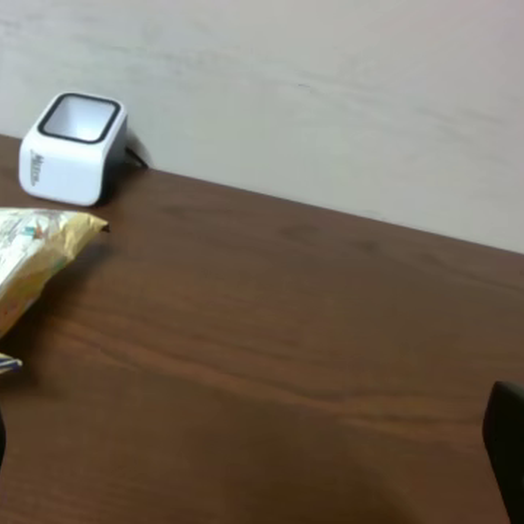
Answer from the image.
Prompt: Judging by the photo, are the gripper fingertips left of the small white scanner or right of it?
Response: Right

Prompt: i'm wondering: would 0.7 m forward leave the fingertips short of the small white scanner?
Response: No

